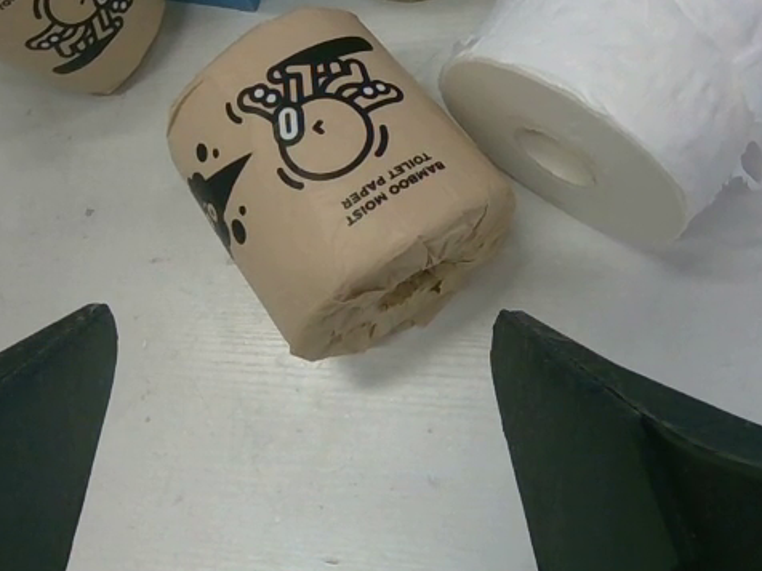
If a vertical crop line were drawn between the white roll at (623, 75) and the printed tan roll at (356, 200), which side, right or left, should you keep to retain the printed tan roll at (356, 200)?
left

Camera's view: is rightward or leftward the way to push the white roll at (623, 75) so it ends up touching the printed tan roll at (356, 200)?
leftward

